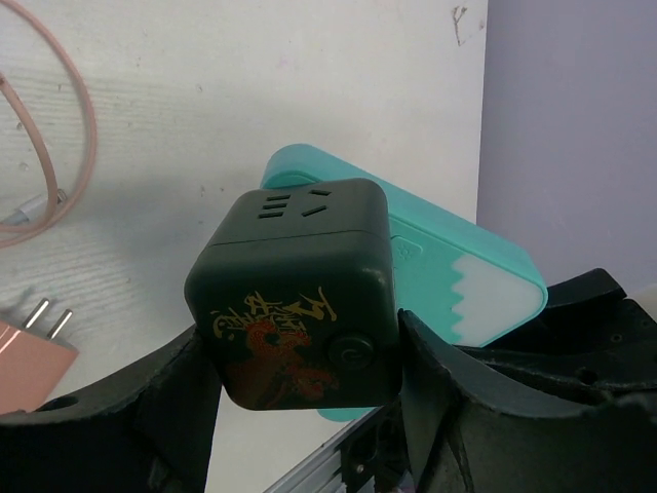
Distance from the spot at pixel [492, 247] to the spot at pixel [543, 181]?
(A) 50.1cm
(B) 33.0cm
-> A
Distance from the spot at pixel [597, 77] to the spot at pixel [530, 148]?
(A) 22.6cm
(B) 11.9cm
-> B
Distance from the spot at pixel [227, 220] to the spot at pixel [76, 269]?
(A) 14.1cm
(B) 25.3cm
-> A
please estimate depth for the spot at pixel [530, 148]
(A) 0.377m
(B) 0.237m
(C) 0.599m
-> C
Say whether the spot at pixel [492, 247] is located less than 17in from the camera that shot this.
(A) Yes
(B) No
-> A
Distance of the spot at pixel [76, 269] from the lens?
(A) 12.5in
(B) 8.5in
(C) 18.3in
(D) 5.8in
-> B
